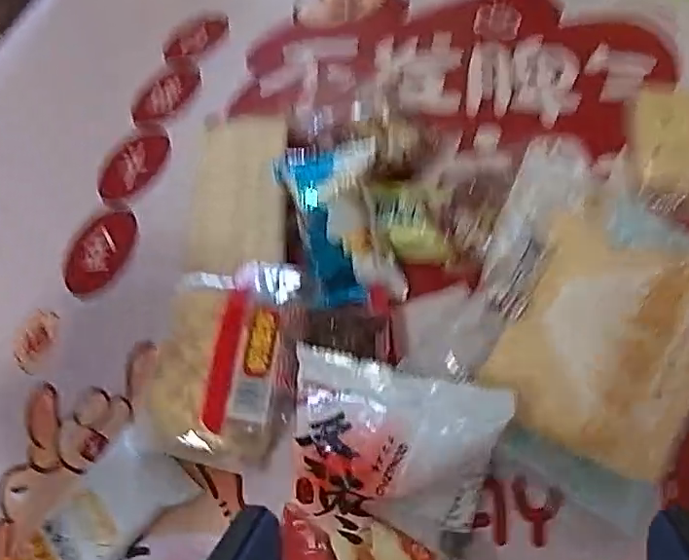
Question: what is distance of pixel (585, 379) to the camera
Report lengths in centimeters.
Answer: 22.7 centimeters.

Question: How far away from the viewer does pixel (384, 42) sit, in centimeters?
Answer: 40.1 centimeters.

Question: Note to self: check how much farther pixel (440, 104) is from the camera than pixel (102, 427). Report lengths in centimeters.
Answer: 6.3 centimeters.

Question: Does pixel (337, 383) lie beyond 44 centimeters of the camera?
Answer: No.

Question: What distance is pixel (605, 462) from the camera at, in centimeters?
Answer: 22.1 centimeters.

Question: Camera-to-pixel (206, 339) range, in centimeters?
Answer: 26.5 centimeters.

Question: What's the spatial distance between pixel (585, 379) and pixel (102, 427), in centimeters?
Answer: 24.4 centimeters.

